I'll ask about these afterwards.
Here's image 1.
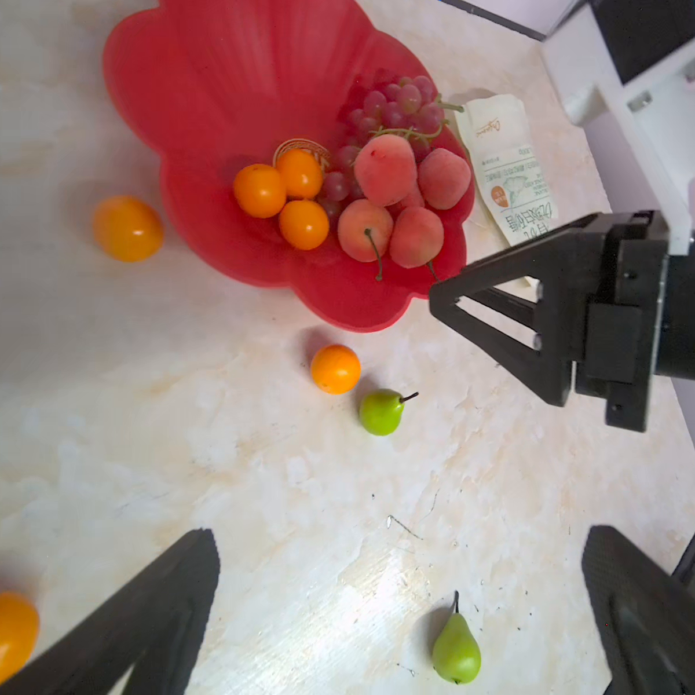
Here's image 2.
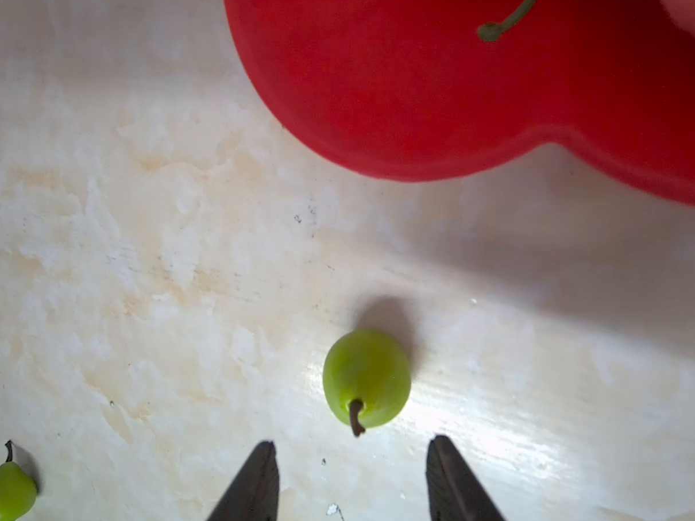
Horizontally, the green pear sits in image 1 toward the right.
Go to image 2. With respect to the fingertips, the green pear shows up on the left side of the frame.
